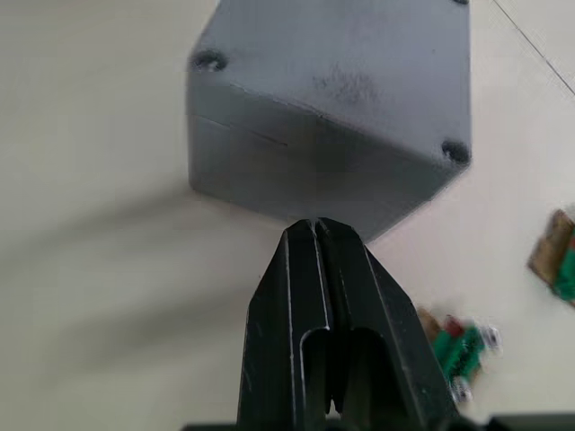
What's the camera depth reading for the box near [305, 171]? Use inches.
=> 3.9
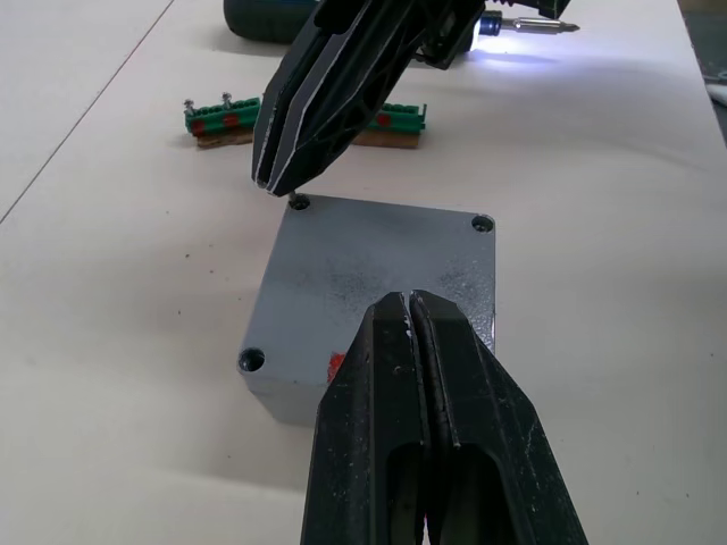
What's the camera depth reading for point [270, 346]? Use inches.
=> 5.3
